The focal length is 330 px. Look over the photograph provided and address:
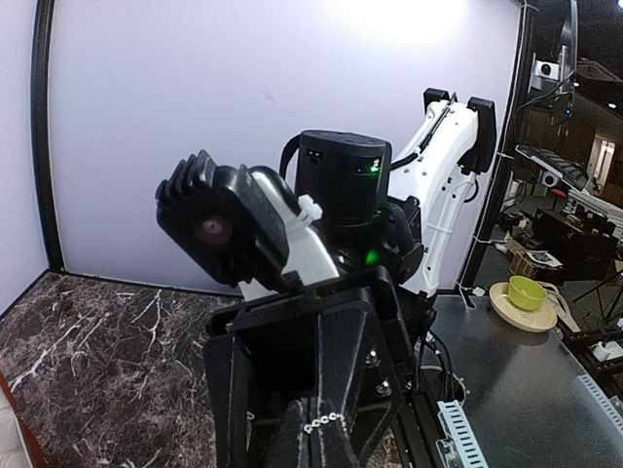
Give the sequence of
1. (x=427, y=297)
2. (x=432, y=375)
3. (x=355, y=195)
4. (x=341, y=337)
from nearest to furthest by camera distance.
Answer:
(x=341, y=337) → (x=355, y=195) → (x=427, y=297) → (x=432, y=375)

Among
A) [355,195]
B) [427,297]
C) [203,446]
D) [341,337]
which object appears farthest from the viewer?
[427,297]

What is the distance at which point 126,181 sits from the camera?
2.066 ft

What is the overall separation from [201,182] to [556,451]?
0.612 meters

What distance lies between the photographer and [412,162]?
1.064 feet

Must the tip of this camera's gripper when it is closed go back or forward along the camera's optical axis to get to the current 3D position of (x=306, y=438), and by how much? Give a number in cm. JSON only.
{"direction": "back", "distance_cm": 2.3}

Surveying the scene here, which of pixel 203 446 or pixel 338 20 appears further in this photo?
pixel 338 20

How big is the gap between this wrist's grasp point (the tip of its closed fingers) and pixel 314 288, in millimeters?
75

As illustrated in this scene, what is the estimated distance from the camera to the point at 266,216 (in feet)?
0.423

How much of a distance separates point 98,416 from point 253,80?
601 millimetres

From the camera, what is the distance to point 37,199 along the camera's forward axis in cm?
59.5

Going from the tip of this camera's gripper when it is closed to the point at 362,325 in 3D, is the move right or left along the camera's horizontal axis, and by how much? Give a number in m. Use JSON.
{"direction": "right", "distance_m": 0.021}

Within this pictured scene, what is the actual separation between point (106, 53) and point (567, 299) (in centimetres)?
350.7

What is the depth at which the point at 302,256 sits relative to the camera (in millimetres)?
180

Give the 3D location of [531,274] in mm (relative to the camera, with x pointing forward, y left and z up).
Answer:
(2473, -2027, -345)

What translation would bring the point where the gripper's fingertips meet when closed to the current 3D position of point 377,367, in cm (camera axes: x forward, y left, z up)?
(4.4, -3.0, -0.4)

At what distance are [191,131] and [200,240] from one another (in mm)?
540

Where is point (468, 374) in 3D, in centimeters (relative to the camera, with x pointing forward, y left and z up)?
(51.2, -29.6, -24.9)

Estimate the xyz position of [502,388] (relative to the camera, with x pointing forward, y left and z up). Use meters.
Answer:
(0.481, -0.357, -0.273)

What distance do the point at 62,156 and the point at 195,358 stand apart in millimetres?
529

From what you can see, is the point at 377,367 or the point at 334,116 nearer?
the point at 377,367

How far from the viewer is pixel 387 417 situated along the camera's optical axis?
0.133 m

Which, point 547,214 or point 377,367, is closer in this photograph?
point 377,367

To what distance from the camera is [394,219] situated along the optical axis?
25.3 cm

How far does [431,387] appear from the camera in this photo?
485mm

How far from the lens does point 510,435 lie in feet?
1.267

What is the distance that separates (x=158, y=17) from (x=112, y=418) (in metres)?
0.674
